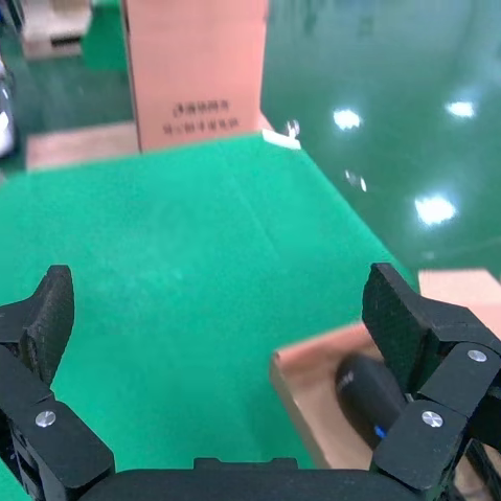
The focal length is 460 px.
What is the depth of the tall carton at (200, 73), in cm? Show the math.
Actual span ≈ 38.3 cm
Edges: (130, 75), (262, 73)
Span in pixels = √((262 − 130)² + (75 − 73)²) = 132 px
Distance = focal length × actual span / span in pixels = 460 × 38.3 / 132 = 133.5 cm
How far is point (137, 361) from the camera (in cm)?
52.4
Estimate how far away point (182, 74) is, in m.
1.295
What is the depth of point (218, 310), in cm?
57.6
